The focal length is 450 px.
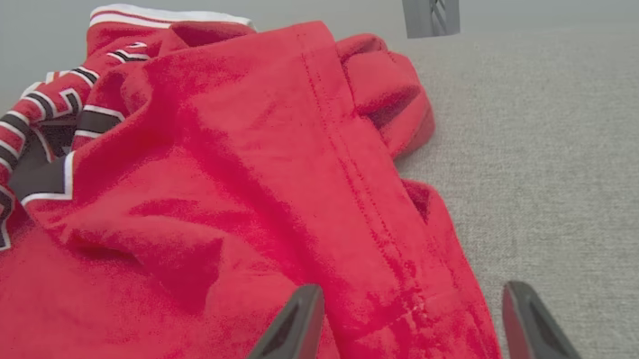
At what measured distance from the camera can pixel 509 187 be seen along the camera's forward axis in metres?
0.170

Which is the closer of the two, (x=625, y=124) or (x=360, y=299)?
(x=360, y=299)

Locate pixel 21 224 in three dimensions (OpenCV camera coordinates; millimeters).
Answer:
(-132, 22, 224)

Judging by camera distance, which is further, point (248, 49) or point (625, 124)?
point (248, 49)

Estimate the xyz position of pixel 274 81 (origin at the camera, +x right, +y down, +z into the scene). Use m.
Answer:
(-0.020, -0.045, 0.226)

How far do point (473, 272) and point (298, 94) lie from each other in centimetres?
11.9

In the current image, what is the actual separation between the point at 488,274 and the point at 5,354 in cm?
16.9

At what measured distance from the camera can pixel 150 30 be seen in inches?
12.99

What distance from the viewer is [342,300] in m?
0.133

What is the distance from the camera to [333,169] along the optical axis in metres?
0.179

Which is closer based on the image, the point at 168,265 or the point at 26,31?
the point at 168,265

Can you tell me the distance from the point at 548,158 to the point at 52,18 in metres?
0.756

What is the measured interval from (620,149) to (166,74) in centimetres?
21.0

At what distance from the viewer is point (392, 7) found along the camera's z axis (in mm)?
605

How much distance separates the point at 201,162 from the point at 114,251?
0.051 meters

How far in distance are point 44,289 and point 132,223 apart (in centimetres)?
5.0

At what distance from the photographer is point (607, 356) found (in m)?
0.107

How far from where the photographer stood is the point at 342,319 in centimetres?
12.9

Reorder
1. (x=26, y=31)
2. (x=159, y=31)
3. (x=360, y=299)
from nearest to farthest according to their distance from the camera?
(x=360, y=299)
(x=159, y=31)
(x=26, y=31)

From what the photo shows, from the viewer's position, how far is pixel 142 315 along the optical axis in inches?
6.45

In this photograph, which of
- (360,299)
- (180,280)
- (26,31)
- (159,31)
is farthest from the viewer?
(26,31)

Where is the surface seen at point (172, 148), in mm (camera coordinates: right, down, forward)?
(-68, -13, 231)

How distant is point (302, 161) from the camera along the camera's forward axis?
18.6 cm
